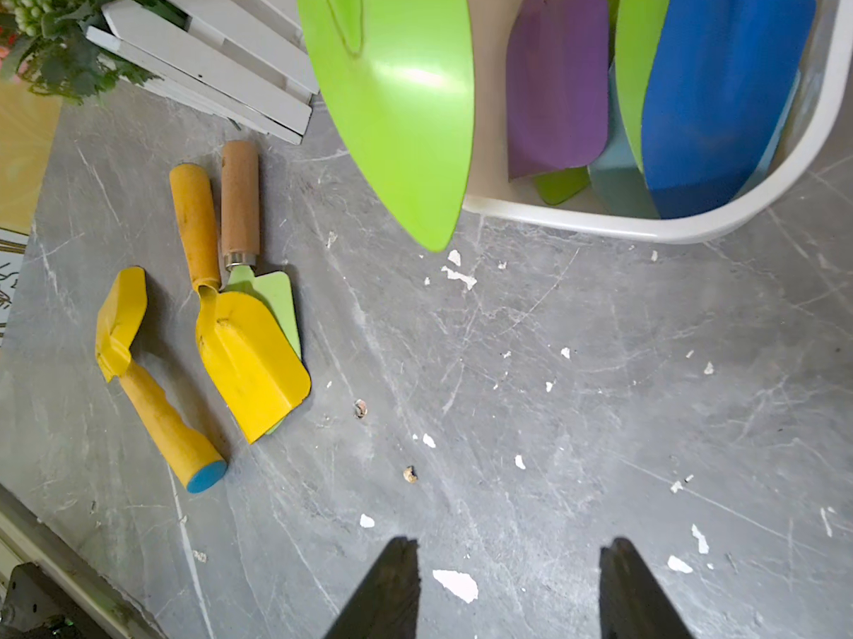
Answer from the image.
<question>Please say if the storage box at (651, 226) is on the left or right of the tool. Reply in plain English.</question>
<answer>From the hand's current position, the storage box at (651, 226) is to the right.</answer>
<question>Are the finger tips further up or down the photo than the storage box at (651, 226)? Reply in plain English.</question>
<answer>The finger tips are further down in the photo.</answer>
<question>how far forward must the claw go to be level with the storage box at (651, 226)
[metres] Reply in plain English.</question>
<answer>Projected onto the approach axis, the distance from the fingertips to the storage box at (651, 226) comes to 0.091 metres.</answer>
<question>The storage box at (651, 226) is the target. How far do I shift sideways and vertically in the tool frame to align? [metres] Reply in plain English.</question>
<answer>To center the storage box at (651, 226) on the tool axis, the gripper moves 0.050 metres to the right and 0.035 metres up.</answer>
